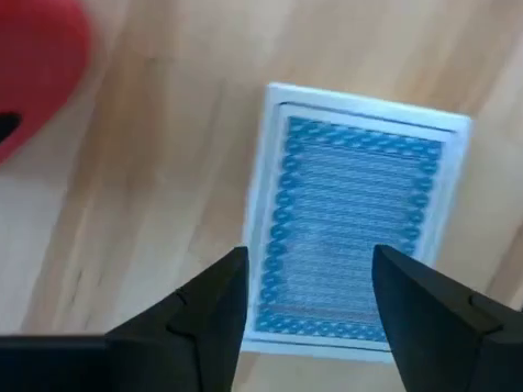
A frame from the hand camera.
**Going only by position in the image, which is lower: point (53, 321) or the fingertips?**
Point (53, 321) is lower in the image.

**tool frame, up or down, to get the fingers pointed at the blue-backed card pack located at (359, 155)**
In the gripper's frame, pointing straight at the blue-backed card pack located at (359, 155) requires the gripper to move up.

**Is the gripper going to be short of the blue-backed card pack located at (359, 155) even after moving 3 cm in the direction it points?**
no

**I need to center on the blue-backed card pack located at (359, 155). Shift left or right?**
It's right for the blue-backed card pack located at (359, 155).

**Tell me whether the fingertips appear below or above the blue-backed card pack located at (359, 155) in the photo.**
In the photo, the fingertips are below the blue-backed card pack located at (359, 155).

